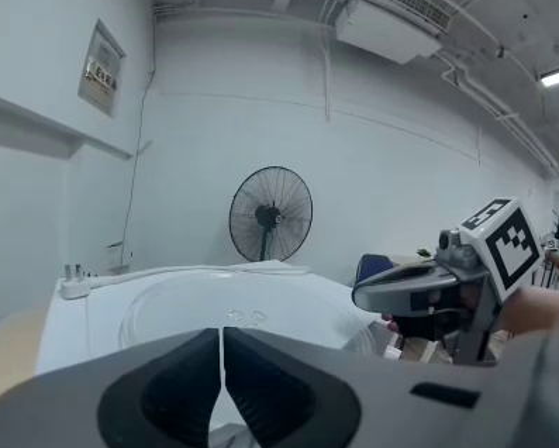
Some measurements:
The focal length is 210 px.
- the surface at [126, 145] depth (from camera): 1.38 metres
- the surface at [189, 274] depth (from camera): 0.32 metres
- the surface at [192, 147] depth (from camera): 1.72 metres
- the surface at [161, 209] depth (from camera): 1.68 metres
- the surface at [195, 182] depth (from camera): 1.75 metres
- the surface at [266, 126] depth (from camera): 1.88 metres
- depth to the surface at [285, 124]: 1.92 metres
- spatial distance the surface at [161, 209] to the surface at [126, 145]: 0.64 metres
